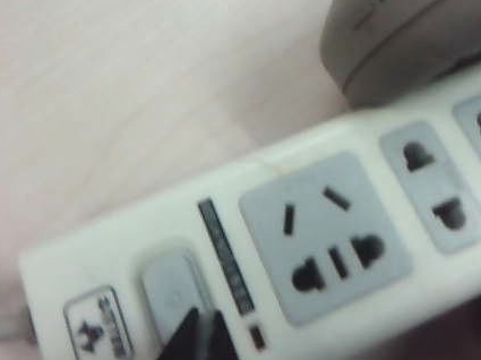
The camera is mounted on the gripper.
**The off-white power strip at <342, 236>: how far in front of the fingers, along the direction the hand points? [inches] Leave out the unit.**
1.3

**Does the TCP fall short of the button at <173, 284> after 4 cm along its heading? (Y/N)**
N

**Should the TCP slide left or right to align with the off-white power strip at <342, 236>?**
right

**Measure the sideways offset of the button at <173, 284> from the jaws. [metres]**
0.010 left

